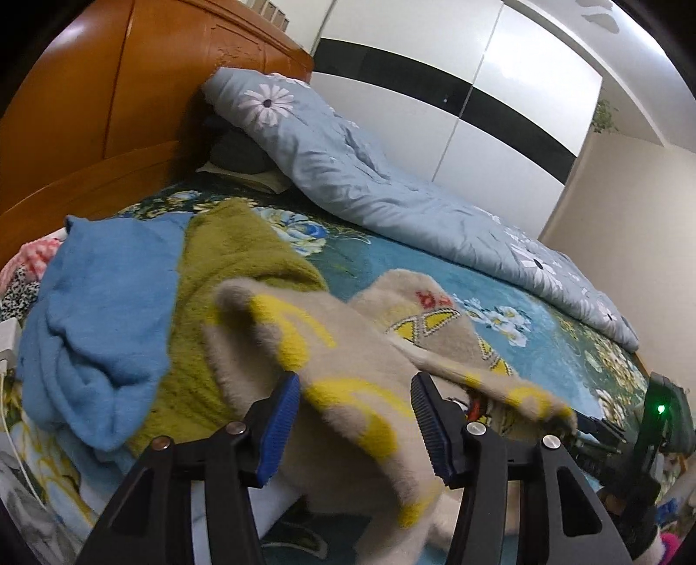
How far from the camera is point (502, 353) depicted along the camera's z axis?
1.346ft

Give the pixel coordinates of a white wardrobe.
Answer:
[479,87]

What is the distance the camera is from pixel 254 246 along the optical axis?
343mm

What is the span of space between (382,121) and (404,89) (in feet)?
0.971

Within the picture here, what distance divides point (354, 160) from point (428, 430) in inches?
33.63

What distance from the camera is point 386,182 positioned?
81.2 cm

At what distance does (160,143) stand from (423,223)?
0.695 meters

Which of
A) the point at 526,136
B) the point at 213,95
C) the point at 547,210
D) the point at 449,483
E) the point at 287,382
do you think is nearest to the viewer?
the point at 449,483

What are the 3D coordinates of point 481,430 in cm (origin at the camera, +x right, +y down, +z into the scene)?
(4.2, 4.1, 7.2)

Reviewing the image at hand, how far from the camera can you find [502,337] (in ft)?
1.494

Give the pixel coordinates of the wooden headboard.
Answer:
[109, 87]

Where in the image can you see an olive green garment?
(235, 261)

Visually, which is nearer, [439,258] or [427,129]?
[439,258]

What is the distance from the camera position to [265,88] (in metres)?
0.465

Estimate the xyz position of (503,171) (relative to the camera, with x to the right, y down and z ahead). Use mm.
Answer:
(1135, -983, 1572)

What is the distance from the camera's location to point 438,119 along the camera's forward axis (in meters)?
1.444

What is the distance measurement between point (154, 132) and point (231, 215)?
34.6cm

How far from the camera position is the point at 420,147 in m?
1.579

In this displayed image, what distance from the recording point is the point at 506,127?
136.7 cm

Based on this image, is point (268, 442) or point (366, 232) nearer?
point (268, 442)

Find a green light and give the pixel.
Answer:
[661,408]

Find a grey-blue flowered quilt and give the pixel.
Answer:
(370, 174)

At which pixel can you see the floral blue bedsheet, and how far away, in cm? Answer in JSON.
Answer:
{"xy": [500, 296], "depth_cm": 59.9}
